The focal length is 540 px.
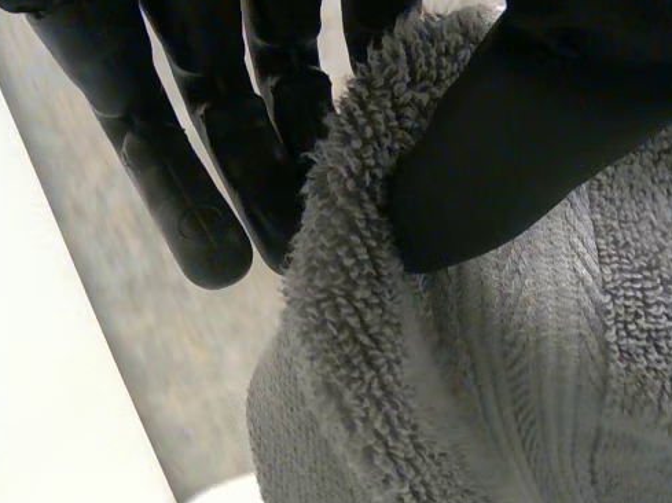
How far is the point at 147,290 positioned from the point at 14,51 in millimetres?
331

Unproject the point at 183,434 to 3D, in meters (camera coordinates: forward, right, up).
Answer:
(0.752, -0.213, -0.257)

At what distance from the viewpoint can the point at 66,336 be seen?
63.2 cm

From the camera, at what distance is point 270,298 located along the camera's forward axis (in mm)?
739

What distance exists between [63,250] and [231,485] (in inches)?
15.30

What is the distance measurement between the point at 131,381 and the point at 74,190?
261 mm

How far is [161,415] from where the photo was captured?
29.34 inches

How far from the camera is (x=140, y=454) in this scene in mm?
698

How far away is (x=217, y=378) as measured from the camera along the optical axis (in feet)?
2.446

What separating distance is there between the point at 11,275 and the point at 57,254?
0.364 ft

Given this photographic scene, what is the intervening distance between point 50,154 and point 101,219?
0.099 m

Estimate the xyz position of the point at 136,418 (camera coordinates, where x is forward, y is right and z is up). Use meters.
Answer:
(0.722, -0.266, -0.224)

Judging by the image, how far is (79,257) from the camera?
2.340 ft

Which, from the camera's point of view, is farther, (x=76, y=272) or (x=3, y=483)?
(x=76, y=272)

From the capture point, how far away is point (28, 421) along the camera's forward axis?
0.510 meters

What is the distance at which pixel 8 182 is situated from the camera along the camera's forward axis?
63.2 centimetres

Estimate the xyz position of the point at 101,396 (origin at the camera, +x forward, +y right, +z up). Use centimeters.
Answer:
(65.5, -28.4, -17.6)

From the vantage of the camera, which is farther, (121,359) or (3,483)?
(121,359)

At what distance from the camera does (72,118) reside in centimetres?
69.6

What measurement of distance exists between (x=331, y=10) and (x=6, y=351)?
540 millimetres

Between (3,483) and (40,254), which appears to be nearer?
(3,483)
